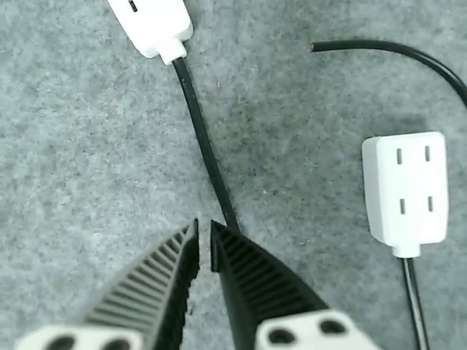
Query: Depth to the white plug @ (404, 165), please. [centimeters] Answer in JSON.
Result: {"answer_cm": 14}
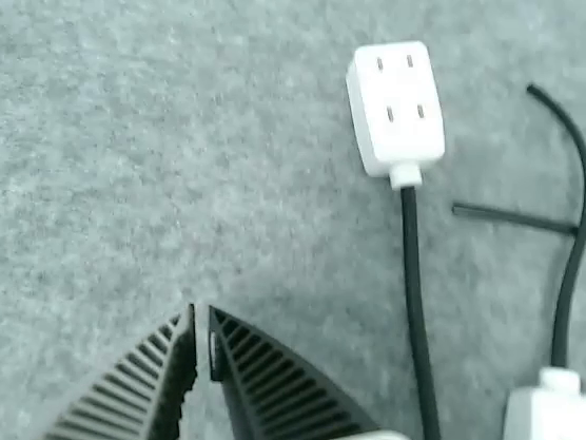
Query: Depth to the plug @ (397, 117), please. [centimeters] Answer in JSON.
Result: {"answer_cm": 15}
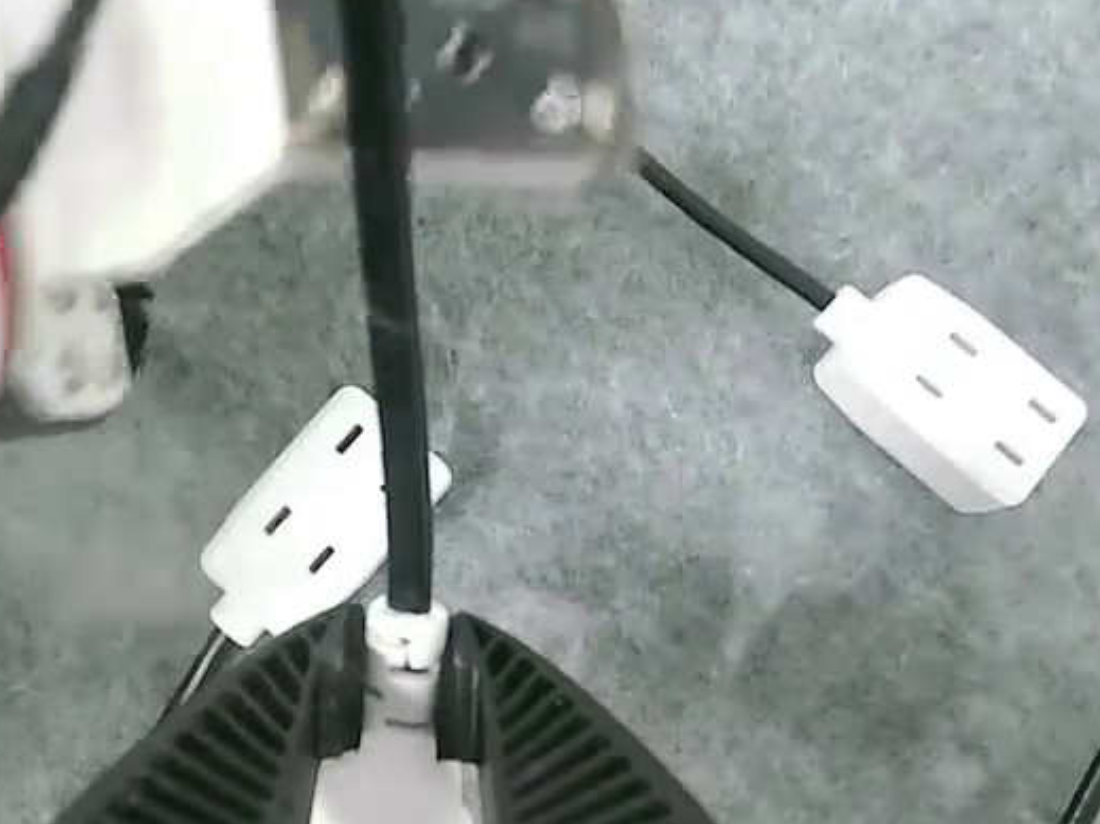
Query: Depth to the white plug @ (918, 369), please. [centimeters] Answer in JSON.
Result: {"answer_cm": 21}
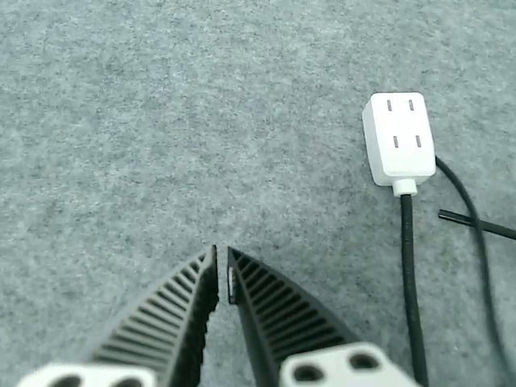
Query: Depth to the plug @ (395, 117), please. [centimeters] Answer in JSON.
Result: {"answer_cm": 16}
